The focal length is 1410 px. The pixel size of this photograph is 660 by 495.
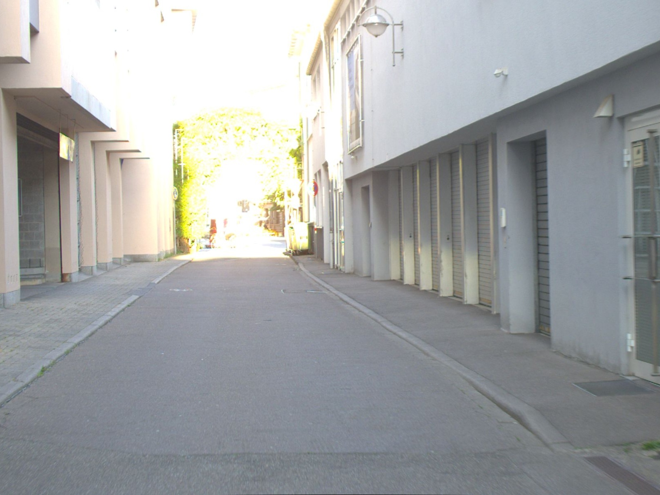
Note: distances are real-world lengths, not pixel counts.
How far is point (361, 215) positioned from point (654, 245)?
27514 millimetres

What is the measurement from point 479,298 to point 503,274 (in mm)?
2685

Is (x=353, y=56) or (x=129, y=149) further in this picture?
(x=129, y=149)

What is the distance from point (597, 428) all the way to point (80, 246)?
24.4 meters

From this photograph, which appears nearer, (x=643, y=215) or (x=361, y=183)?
(x=643, y=215)

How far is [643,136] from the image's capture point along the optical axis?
1193 cm

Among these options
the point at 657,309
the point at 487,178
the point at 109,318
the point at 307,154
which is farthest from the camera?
the point at 307,154

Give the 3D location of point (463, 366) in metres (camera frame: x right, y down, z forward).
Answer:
(1.36, 1.20, 14.41)

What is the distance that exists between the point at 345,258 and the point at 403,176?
9956 mm

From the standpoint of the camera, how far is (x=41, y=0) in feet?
64.9

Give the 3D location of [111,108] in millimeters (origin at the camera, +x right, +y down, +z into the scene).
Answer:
(-4670, -2937, 30156)

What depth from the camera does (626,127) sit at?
12265 mm

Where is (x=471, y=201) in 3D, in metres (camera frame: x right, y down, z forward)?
(2.56, -0.82, 25.54)

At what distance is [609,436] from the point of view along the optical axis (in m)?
9.79

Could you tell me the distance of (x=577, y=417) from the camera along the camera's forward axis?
10398 mm

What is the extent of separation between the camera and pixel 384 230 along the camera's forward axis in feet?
112

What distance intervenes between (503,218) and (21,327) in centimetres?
691

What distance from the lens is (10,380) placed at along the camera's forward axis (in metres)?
13.0

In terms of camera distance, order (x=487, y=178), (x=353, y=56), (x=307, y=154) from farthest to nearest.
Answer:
(x=307, y=154), (x=353, y=56), (x=487, y=178)

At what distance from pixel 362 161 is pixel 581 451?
93.2 feet

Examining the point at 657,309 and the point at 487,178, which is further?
the point at 487,178

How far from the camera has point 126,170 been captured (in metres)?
47.8

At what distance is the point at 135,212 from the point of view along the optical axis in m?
48.1
